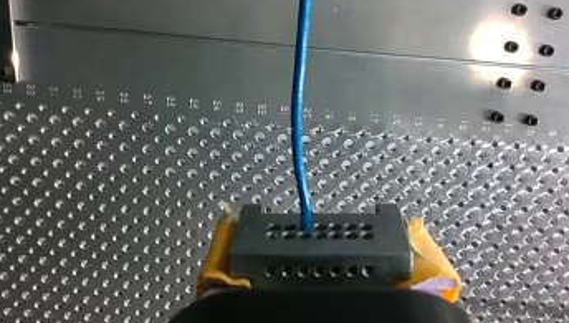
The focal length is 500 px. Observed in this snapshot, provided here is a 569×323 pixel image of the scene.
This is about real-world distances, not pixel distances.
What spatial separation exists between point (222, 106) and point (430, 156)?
19.2 centimetres

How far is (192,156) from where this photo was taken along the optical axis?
45.7cm

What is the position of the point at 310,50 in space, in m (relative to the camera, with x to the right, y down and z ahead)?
(0.022, -0.094, 0.423)

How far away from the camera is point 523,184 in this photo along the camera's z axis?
1.476 ft

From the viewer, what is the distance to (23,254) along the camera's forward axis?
493 mm

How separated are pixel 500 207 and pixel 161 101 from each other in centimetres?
32.5

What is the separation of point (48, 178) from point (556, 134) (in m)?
0.460

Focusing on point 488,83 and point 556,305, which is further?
point 556,305

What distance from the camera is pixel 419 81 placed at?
16.80 inches

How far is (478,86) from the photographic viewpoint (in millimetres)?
425

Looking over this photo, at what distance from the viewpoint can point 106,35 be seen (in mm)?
428

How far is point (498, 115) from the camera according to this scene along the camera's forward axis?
1.403 ft

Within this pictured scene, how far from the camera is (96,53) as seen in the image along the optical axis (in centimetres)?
43.3

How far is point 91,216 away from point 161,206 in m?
0.067

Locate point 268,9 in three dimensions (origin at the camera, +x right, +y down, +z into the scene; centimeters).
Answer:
(-1.3, -12.6, 41.5)

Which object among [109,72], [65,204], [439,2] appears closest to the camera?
[439,2]

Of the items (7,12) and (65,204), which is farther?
(65,204)

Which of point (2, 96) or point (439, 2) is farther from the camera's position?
point (2, 96)

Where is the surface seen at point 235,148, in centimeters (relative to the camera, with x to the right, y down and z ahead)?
(-4.4, -1.2, 45.2)

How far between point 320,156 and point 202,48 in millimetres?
138

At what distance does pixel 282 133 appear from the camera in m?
0.447

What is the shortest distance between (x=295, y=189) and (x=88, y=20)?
22.7 centimetres

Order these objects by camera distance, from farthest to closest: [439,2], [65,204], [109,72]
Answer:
[65,204], [109,72], [439,2]
